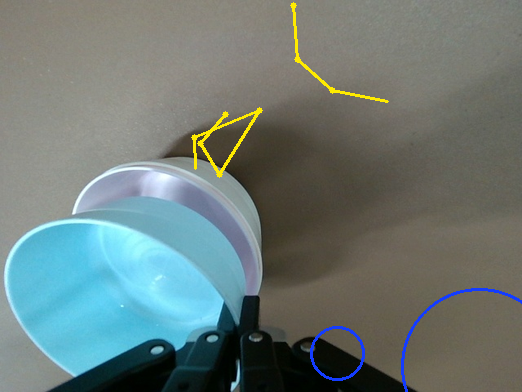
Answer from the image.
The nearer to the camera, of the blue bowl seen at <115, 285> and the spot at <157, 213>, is the spot at <157, 213>.
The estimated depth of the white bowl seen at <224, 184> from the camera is 18.9 centimetres.
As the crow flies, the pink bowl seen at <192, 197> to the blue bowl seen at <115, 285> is 7.9 centimetres.
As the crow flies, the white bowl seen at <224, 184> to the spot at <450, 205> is 13.5 centimetres.
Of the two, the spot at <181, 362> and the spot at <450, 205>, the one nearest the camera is the spot at <181, 362>.
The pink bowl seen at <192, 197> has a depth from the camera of 17.9 centimetres.
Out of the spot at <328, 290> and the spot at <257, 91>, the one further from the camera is the spot at <328, 290>.
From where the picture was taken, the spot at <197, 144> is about 20.4 centimetres away.
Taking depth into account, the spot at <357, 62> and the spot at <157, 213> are 12.8 centimetres apart.
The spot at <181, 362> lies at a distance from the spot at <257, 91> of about 14.4 centimetres.
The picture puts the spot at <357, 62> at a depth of 16.7 centimetres.
